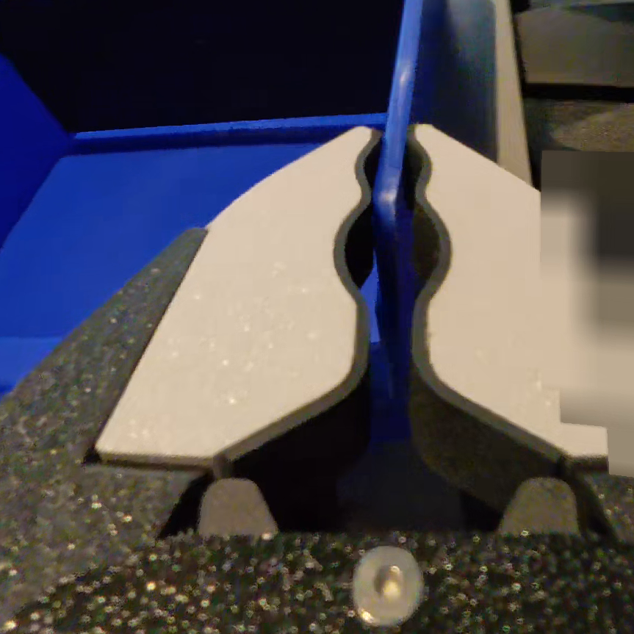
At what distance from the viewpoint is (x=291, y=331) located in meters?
0.082

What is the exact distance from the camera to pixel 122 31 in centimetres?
23.7

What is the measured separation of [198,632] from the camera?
0.182ft

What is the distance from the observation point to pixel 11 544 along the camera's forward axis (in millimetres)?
67

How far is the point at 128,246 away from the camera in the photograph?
0.257m

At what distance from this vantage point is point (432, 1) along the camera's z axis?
0.200 metres

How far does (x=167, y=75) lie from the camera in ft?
0.836

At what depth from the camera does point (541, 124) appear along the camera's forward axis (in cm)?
31.3
